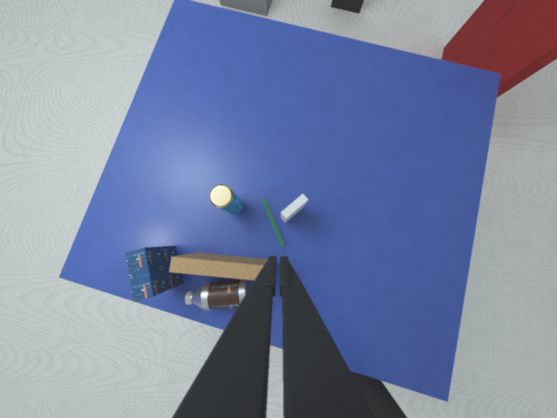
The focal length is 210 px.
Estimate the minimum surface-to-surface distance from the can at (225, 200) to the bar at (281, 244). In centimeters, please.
5
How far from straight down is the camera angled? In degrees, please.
8
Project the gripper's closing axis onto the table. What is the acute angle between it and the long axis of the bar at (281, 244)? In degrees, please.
66
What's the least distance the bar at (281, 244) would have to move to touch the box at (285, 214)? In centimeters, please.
2
